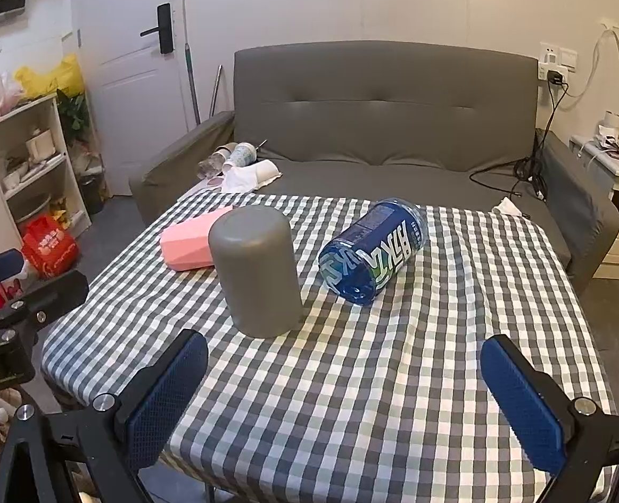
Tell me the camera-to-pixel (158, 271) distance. 15.0 inches
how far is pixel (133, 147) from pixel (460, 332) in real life 75.7 inches
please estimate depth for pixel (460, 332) 10.6 inches
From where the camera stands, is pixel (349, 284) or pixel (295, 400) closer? Pixel (295, 400)
